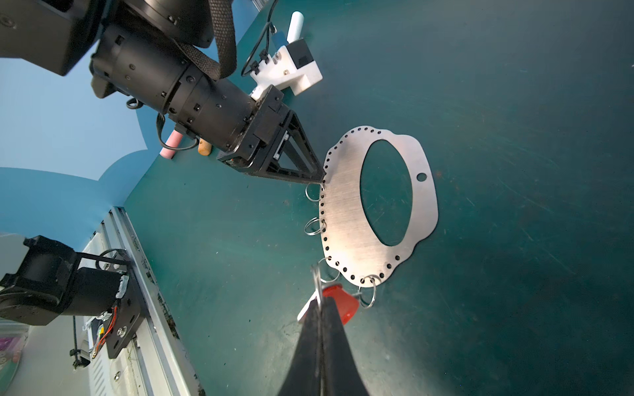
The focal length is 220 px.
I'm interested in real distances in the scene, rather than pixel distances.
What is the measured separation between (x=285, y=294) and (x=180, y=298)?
18.0 cm

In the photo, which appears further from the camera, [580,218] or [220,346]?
[220,346]

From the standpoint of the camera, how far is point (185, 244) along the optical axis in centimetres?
35.6

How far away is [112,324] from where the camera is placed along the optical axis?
0.337 metres

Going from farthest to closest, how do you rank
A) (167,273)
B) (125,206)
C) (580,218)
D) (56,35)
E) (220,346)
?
(125,206), (167,273), (220,346), (580,218), (56,35)

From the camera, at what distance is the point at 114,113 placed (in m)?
0.553

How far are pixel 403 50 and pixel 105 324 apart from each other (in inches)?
23.14

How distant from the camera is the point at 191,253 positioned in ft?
1.114

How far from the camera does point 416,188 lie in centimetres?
21.0

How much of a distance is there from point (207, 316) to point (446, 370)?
25.2 cm

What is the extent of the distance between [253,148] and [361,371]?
7.23 inches

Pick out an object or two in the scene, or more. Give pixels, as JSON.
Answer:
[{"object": "key", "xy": [339, 304]}, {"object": "keyring", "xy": [322, 226]}]

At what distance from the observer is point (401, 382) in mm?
156

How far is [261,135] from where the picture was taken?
18.0 centimetres

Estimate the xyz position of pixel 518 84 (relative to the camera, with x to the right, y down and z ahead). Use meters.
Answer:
(0.184, -0.082, 0.205)

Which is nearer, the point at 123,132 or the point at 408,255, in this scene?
the point at 408,255

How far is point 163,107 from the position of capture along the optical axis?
0.550 ft

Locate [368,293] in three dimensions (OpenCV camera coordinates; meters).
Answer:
(0.042, 0.091, 0.191)
